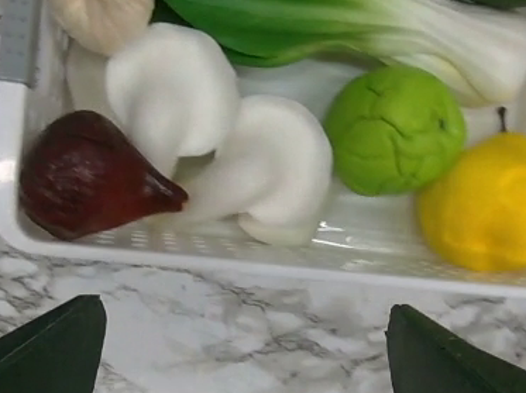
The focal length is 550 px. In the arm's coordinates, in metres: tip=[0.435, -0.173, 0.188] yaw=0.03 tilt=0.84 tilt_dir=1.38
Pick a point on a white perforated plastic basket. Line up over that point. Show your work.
White perforated plastic basket: at (365, 242)
Spot straight below the gripper: (185, 264)
Gap right in the image ≈ 0.108 m
Gap up in the image ≈ 0.010 m
Image right, in the arm's axes = (cos(yaw), sin(yaw)) = (cos(0.03), sin(0.03)) = (1.000, 0.030)
Image up, in the arm's axes = (-sin(yaw), cos(yaw)) = (-0.030, 1.000)
Move = gap right * image right + gap up * image up = 0.108 * (1.000, 0.030) + 0.010 * (-0.030, 1.000) = (0.108, 0.013) m
Target = tip + move = (0.435, -0.173) + (0.108, 0.013) = (0.543, -0.160) m
Distance to move = sqrt(0.108^2 + 0.013^2) = 0.109 m
Lined up before the move (within 0.02 m)? 0.109 >= 0.02, so no
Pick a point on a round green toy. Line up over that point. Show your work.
Round green toy: at (396, 130)
Spot straight below the gripper: (185, 264)
Gap right in the image ≈ 0.094 m
Gap up in the image ≈ 0.067 m
Image right, in the arm's axes = (cos(yaw), sin(yaw)) = (cos(0.03), sin(0.03)) = (1.000, 0.030)
Image up, in the arm's axes = (-sin(yaw), cos(yaw)) = (-0.030, 1.000)
Move = gap right * image right + gap up * image up = 0.094 * (1.000, 0.030) + 0.067 * (-0.030, 1.000) = (0.092, 0.070) m
Target = tip + move = (0.435, -0.173) + (0.092, 0.070) = (0.527, -0.103) m
Distance to move = sqrt(0.092^2 + 0.070^2) = 0.116 m
Lined up before the move (within 0.02 m)? 0.116 >= 0.02, so no
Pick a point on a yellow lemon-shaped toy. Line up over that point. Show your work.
Yellow lemon-shaped toy: at (494, 213)
Spot straight below the gripper: (185, 264)
Gap right in the image ≈ 0.151 m
Gap up in the image ≈ 0.027 m
Image right, in the arm's axes = (cos(yaw), sin(yaw)) = (cos(0.03), sin(0.03)) = (1.000, 0.030)
Image up, in the arm's axes = (-sin(yaw), cos(yaw)) = (-0.030, 1.000)
Move = gap right * image right + gap up * image up = 0.151 * (1.000, 0.030) + 0.027 * (-0.030, 1.000) = (0.150, 0.032) m
Target = tip + move = (0.435, -0.173) + (0.150, 0.032) = (0.585, -0.141) m
Distance to move = sqrt(0.150^2 + 0.032^2) = 0.153 m
Lined up before the move (within 0.02 m)? 0.153 >= 0.02, so no
